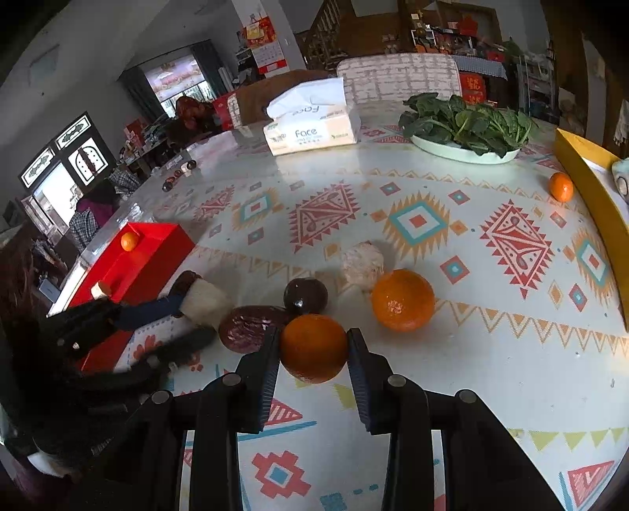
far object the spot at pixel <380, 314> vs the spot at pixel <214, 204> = spot at pixel <214, 204>
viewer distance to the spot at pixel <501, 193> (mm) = 176
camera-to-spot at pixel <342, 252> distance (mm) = 190
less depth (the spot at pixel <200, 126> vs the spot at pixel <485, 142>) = spot at pixel <485, 142>
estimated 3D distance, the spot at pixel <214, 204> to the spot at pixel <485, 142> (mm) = 361
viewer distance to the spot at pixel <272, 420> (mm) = 123
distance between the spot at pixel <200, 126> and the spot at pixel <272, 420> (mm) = 4001
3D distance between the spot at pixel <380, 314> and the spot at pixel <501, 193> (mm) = 189
